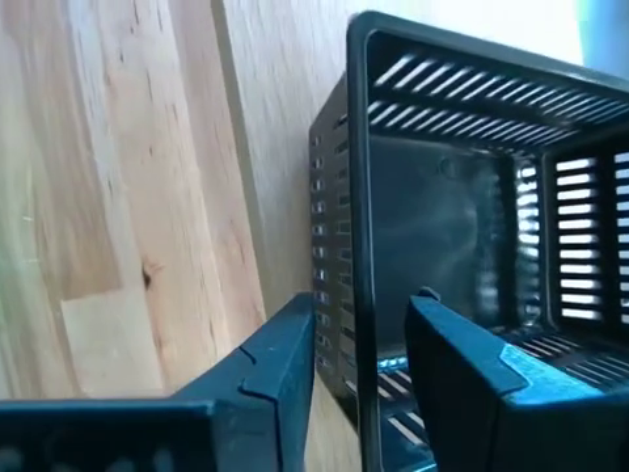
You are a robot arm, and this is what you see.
Straight-line distance, point <526, 168> to the black basket at pixel <524, 224>? In centimeters, please. Return JSON. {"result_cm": 3.8}
please estimate depth for point <106, 150>
In centimeters, please. Return JSON. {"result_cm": 25.4}
For this image, determine the depth of the black basket at pixel <524, 224>. In centimeters, please. Return JSON. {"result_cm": 28.1}
How far is point <288, 138> from where the picture was taken? In centimeters, please. Return JSON. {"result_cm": 31.1}
